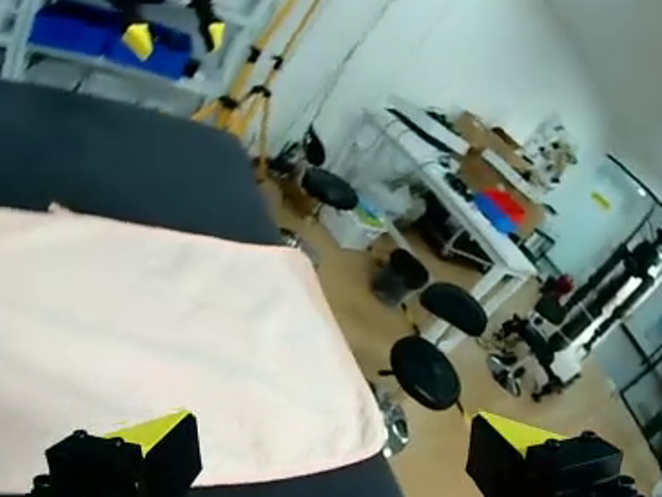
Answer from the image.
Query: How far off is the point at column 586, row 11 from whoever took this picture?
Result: The point at column 586, row 11 sits about 206.4 cm away.
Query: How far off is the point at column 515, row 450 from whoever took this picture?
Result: The point at column 515, row 450 sits about 7.2 cm away.
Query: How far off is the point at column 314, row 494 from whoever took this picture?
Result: The point at column 314, row 494 sits about 31.4 cm away.
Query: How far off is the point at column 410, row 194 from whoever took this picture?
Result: The point at column 410, row 194 sits about 292.8 cm away.
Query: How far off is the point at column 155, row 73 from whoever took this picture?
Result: The point at column 155, row 73 sits about 147.9 cm away.
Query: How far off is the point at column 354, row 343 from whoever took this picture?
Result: The point at column 354, row 343 sits about 169.6 cm away.
